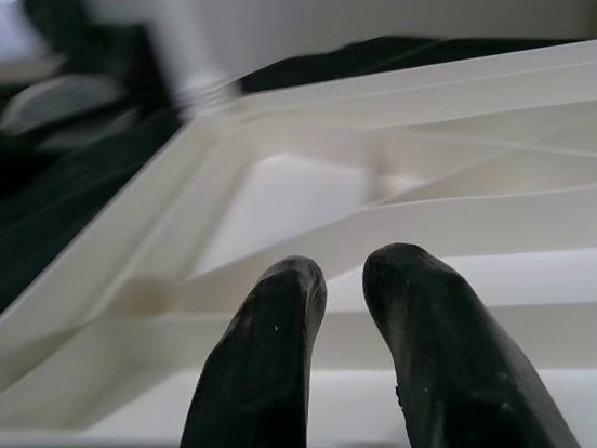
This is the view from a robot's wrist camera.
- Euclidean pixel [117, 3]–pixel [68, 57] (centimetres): 15.2
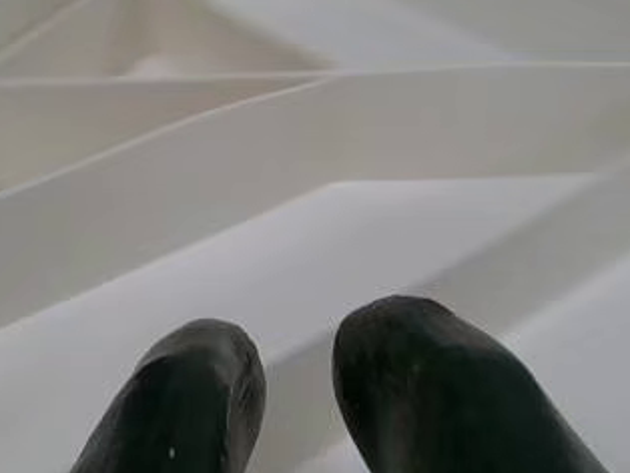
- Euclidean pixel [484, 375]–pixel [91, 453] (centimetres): 3.6
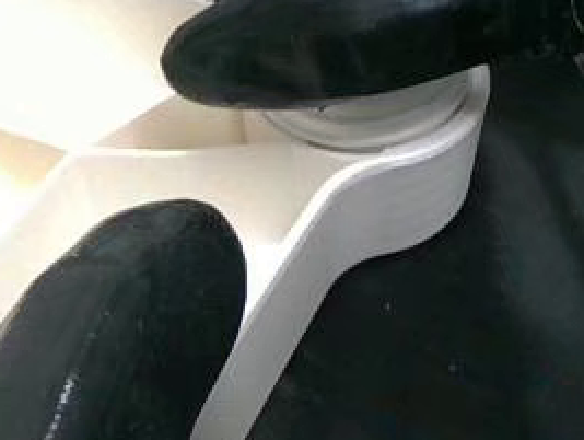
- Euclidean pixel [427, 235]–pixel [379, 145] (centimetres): 2.6
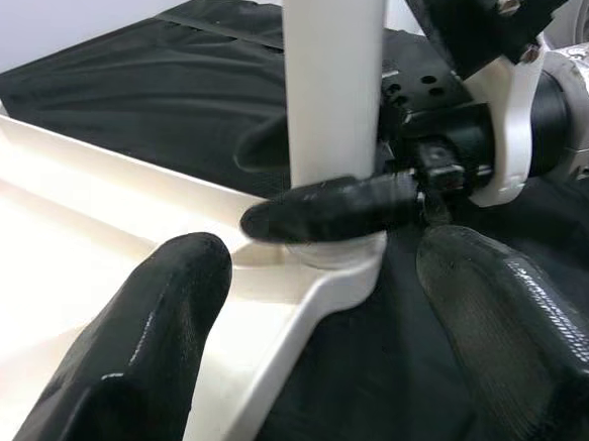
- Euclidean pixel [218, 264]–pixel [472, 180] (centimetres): 10.9
